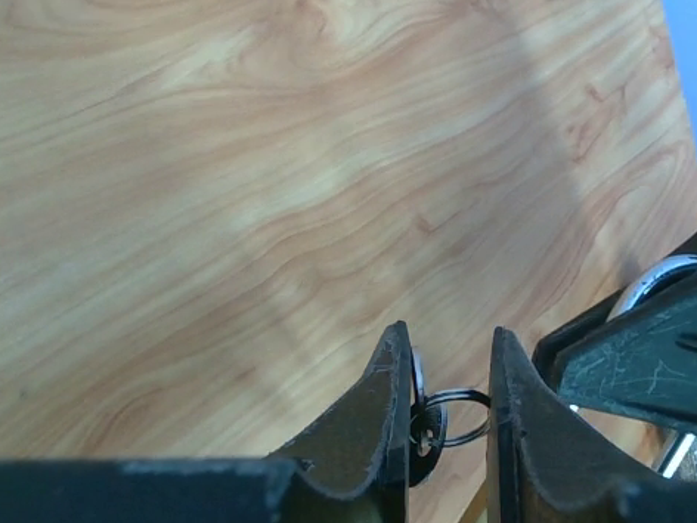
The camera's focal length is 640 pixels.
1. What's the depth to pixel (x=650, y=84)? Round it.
15 inches.
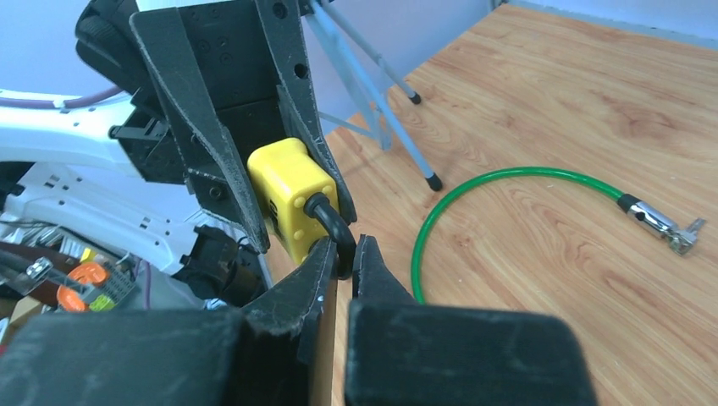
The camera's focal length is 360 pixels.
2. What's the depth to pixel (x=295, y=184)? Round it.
5 inches.
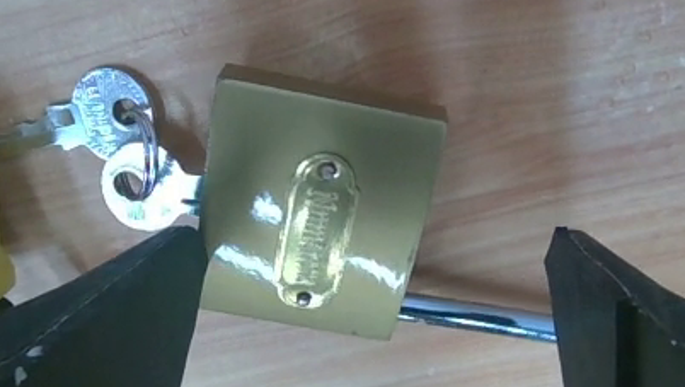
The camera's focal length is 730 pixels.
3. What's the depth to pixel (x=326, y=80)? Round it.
6 inches.
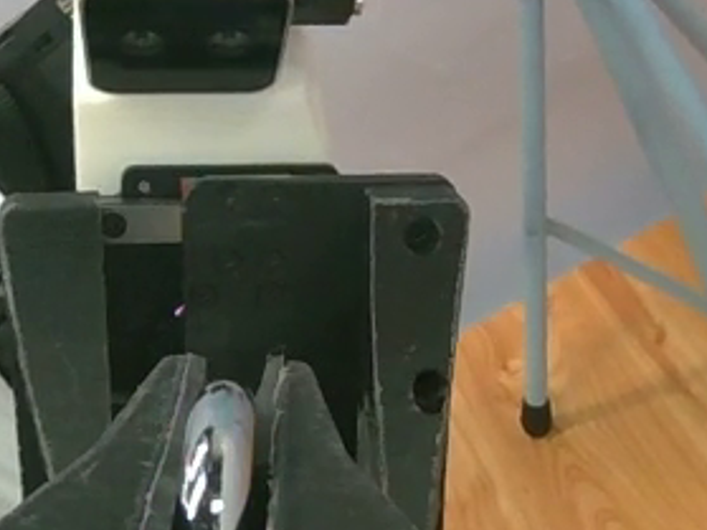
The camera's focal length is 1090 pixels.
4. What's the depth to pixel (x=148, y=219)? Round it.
9 inches.
